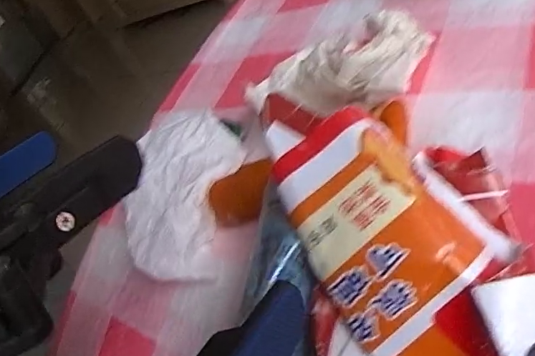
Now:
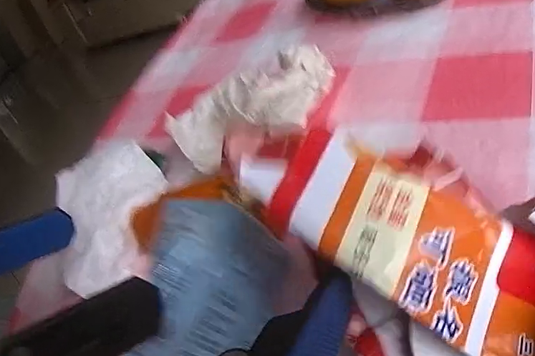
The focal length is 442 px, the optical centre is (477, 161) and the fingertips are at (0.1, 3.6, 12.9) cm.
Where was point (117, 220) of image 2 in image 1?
[191, 195]
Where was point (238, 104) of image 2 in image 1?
[328, 69]
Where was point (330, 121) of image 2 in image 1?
[426, 88]
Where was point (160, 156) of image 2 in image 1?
[236, 127]
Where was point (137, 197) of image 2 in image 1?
[213, 170]
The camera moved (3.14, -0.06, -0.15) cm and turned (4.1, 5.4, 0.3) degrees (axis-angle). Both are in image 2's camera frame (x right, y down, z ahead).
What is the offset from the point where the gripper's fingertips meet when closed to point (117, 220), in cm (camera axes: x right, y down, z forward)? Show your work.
Same point in image 1: (191, 195)
Lens distortion: too large to triangulate
Estimated depth ≈ 18.0 cm
Right of the camera ≈ -19.8 cm
Down from the camera ≈ 3.2 cm
From the fingertips = (right, down, depth) - fingertips = (-19.8, 3.2, 18.0) - (0.1, 3.6, 12.9) = (-19.9, -0.4, 5.1) cm
If I closed now, would that point be between the fingertips? no
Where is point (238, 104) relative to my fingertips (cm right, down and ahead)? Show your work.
Same point in image 1: (328, 69)
Lens distortion: too large to triangulate
Estimated depth ≈ 20.7 cm
Right of the camera ≈ -12.6 cm
Down from the camera ≈ -3.1 cm
From the fingertips = (right, down, depth) - fingertips = (-12.6, -3.1, 20.7) - (0.1, 3.6, 12.9) = (-12.7, -6.7, 7.8) cm
If I closed now, would that point be between the fingertips? no
